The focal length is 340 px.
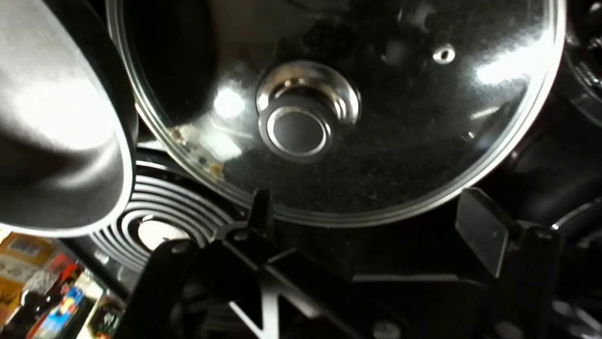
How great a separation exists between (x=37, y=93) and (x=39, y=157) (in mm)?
55

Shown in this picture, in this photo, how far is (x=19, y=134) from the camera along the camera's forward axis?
10.88 inches

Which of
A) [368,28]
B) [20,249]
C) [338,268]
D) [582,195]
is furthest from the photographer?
[20,249]

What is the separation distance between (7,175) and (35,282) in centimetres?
26.3

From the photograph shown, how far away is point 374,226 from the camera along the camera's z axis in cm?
31.1

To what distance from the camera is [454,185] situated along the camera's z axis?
0.255 m

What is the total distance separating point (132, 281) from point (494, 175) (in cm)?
45.6

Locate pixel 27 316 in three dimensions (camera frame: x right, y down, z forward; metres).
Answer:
(-0.350, 0.185, 0.439)

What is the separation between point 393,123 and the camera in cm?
23.3

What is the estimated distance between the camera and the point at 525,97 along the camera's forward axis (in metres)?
0.204

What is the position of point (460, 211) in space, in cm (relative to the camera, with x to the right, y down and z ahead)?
(7.3, 1.9, 16.0)

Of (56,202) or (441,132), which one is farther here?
(56,202)

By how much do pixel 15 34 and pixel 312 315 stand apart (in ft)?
0.869

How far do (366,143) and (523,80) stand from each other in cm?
10.0

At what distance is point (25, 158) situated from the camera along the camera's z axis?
277mm

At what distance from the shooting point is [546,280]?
0.087 metres

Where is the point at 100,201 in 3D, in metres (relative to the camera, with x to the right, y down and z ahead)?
(-0.150, 0.023, 0.256)

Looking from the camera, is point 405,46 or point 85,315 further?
point 85,315

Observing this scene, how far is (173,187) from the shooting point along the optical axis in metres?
0.304

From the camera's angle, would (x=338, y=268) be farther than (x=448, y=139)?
Yes

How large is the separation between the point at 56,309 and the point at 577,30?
2.111ft

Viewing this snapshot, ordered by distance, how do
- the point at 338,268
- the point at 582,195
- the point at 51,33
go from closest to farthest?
the point at 51,33 → the point at 582,195 → the point at 338,268

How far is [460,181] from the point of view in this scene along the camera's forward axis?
25.1cm
